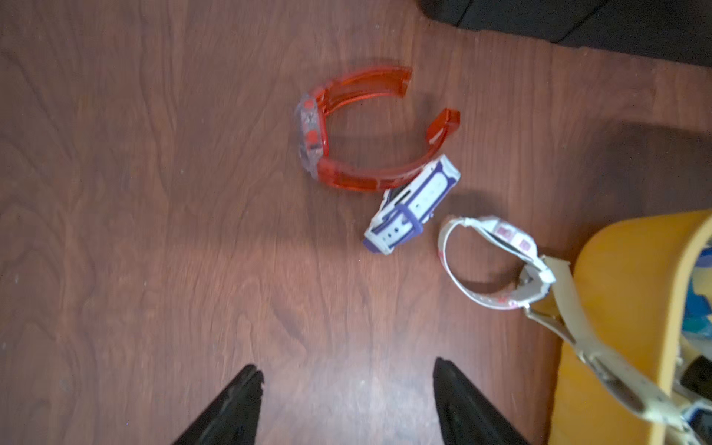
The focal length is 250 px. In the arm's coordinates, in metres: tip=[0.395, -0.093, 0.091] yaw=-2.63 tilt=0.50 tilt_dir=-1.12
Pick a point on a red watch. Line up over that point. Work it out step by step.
Red watch: at (384, 81)
Where the gripper would land: (348, 305)
Error right in the picture ≈ 0.025 m
Error up in the picture ≈ 0.144 m
Picture right, in the arm's axes = (cos(yaw), sin(yaw)) = (cos(-2.63), sin(-2.63)) = (-0.872, -0.490)
Picture up, in the arm's axes = (-sin(yaw), cos(yaw)) = (0.490, -0.872)
Move = error right × picture right + error up × picture up = 0.025 × (-0.872, -0.490) + 0.144 × (0.490, -0.872) = (0.049, -0.138) m
Goal = tip + move = (0.395, -0.093) + (0.049, -0.138) = (0.444, -0.231) m
Length of the move = √(0.049² + (-0.138)²) = 0.146 m
Lined up to begin with (within 0.02 m)? 0.146 ≥ 0.02, so no
